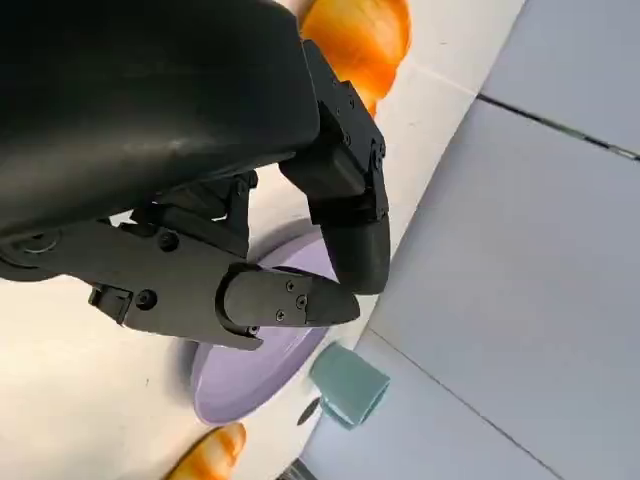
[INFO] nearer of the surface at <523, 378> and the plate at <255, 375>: The plate at <255, 375>.
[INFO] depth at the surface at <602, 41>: 413 mm.
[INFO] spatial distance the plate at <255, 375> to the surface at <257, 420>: 136 mm.
